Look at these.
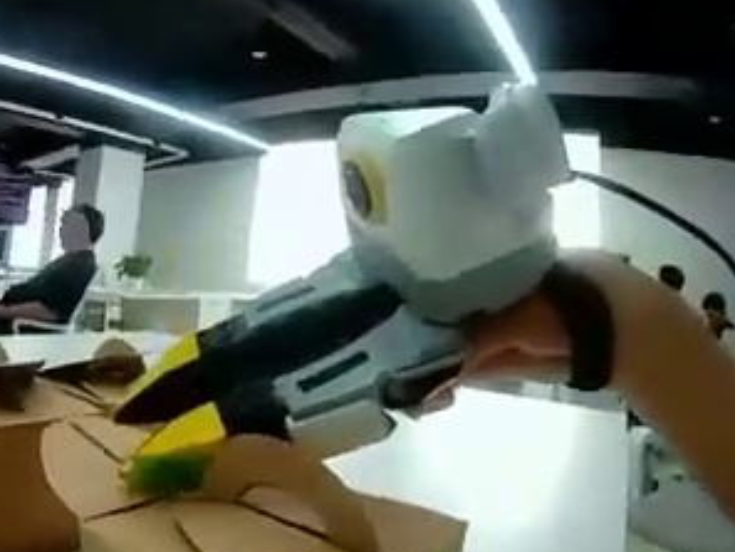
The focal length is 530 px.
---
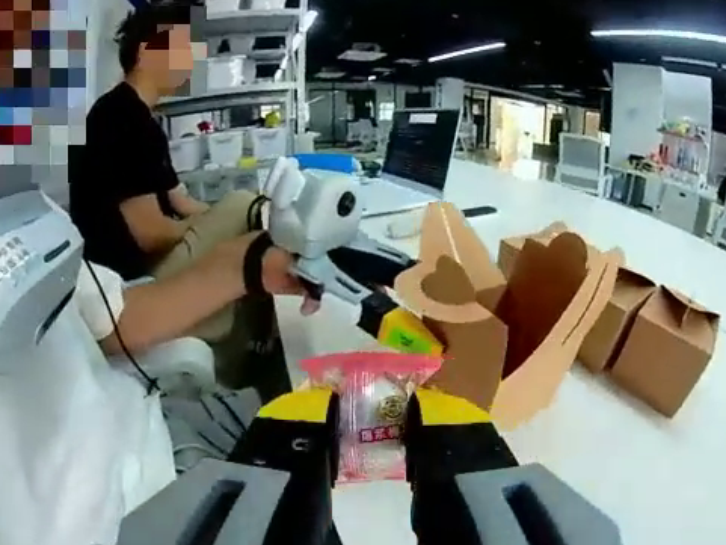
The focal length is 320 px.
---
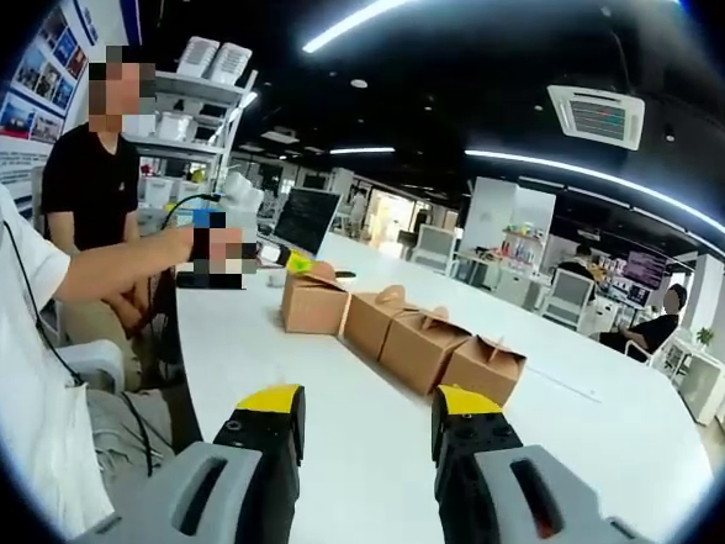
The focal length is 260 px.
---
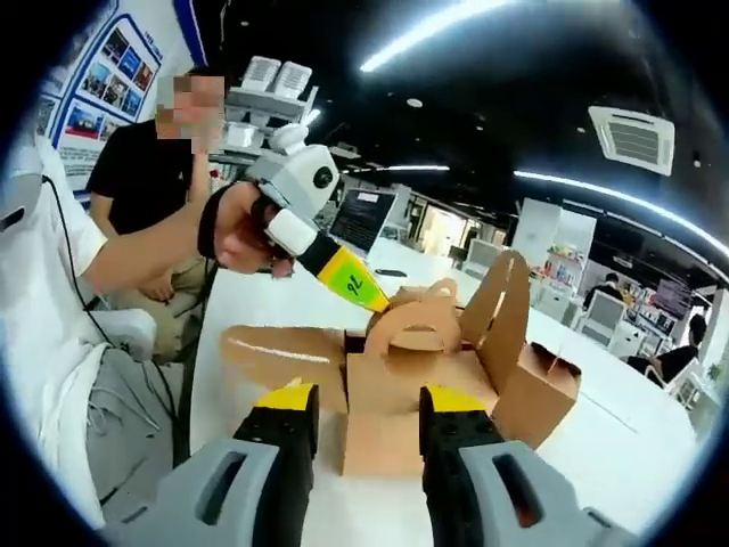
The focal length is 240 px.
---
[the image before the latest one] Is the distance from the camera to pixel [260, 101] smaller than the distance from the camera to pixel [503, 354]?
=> no
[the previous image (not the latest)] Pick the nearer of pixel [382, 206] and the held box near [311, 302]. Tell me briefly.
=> The held box near [311, 302], I think.
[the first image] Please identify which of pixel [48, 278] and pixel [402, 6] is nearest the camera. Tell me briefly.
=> Should be pixel [48, 278].
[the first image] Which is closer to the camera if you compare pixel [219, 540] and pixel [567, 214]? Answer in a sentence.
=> Pixel [219, 540] is closer to the camera.
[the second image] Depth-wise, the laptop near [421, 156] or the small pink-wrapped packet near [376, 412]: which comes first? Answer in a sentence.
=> That would be the small pink-wrapped packet.
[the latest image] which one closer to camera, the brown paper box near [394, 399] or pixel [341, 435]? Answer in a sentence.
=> The brown paper box near [394, 399] is closer to the camera.
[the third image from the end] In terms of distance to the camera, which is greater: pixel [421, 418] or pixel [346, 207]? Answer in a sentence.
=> Pixel [346, 207] sits farther back.
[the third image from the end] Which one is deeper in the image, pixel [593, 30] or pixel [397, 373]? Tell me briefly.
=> Pixel [593, 30].
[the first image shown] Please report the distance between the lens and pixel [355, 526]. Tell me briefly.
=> Somewhere near 0.14 m.
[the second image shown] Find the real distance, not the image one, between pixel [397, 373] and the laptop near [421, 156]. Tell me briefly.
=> Straight line: 0.84 m.
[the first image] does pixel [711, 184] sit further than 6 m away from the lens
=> no
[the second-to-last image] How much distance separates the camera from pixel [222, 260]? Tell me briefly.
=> Around 0.36 m.
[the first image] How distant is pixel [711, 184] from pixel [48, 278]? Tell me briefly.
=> Somewhere around 4.95 m.
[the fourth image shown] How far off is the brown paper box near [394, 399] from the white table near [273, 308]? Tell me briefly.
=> Roughly 0.28 m.
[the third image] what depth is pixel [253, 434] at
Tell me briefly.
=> Somewhere near 0.07 m.
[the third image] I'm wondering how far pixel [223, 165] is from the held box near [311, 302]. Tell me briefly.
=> Straight line: 1.96 m.
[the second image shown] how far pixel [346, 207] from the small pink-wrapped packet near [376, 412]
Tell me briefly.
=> Around 0.20 m.
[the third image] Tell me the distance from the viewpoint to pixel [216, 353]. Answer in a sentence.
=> The camera is 0.31 m from pixel [216, 353].
